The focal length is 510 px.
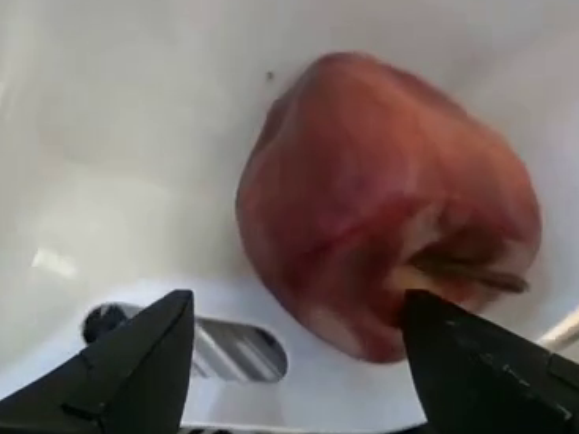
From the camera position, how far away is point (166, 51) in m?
0.142

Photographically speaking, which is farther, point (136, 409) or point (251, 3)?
point (251, 3)

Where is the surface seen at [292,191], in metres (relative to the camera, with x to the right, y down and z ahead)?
(0.001, -0.006, 0.120)

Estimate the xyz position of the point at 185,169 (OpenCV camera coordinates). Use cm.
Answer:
(-3.5, -1.6, 17.0)

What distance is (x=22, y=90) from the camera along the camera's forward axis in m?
0.140

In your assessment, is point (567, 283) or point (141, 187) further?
point (141, 187)

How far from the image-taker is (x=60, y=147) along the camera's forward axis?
0.154 meters

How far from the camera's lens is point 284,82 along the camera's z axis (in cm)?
15.7

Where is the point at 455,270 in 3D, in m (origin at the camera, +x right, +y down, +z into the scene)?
(0.038, 0.013, 0.121)

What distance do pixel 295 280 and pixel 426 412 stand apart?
0.133ft

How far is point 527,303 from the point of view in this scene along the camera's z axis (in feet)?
0.423

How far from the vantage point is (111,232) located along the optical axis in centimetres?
16.5

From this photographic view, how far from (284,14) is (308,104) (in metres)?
0.035

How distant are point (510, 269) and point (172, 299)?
0.262 ft

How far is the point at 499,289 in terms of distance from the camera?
0.420ft

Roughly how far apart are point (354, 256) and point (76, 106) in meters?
0.093

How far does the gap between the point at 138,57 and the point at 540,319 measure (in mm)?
125

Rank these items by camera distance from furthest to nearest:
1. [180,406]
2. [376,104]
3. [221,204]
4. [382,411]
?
[221,204], [382,411], [376,104], [180,406]

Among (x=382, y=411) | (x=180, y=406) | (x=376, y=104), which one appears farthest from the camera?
(x=382, y=411)

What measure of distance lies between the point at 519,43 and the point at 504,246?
67 mm

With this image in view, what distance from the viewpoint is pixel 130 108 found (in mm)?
151

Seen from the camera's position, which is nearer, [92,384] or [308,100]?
[92,384]

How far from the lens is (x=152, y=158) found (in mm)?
164
